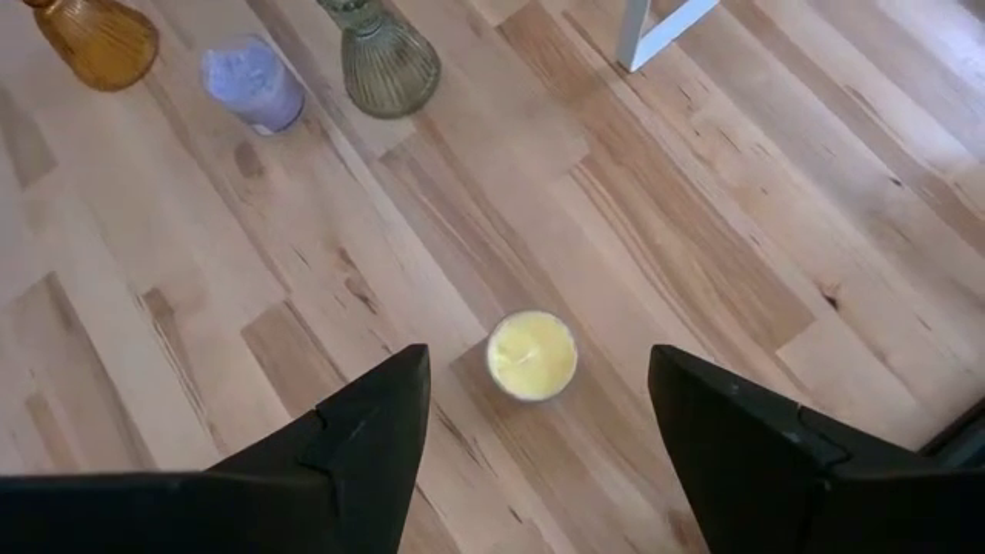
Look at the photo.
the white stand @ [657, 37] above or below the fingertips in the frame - Above
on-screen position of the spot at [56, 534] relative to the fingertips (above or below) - Below
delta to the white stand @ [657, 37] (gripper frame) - Right 9.6 centimeters; up 9.2 centimeters; forward 28.5 centimeters
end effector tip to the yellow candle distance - 17.0 centimeters
